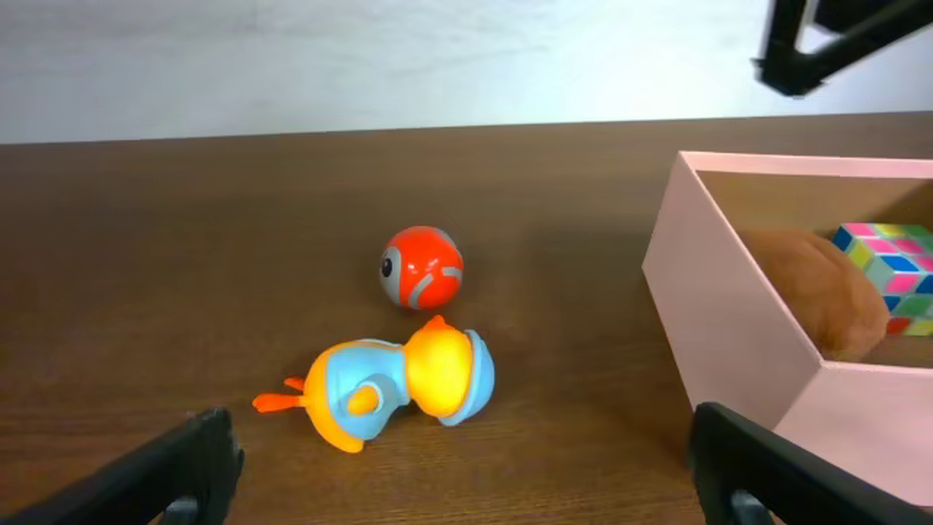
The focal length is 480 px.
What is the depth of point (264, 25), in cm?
51.5
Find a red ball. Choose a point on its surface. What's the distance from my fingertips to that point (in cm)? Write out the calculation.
Where the fingertips would meet: at (463, 431), depth ≈ 9.5 cm
Red ball: at (423, 261), depth ≈ 31.1 cm
Forward = object depth - fingertip depth = 31.1 - 9.5 = 21.6 cm
Right of the fingertips ≈ -2.8 cm
Down from the fingertips ≈ -3.5 cm
Total distance = √(forward² + right² + down²) = √(21.6² + (-2.8)² + (-3.5)²) = 22.1 cm
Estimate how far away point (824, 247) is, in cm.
26.0
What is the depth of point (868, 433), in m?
0.198
